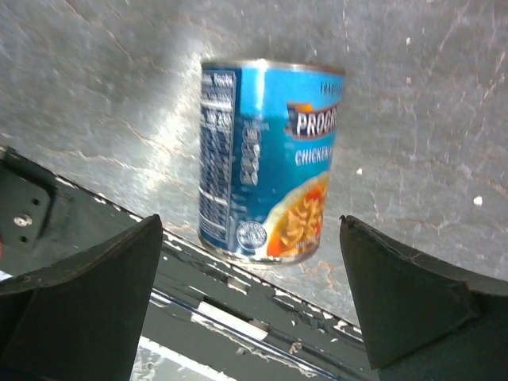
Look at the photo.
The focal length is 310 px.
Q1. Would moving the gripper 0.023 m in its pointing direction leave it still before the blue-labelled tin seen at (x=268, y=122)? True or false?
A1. true

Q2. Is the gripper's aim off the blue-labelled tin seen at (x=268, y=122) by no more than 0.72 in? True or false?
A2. false

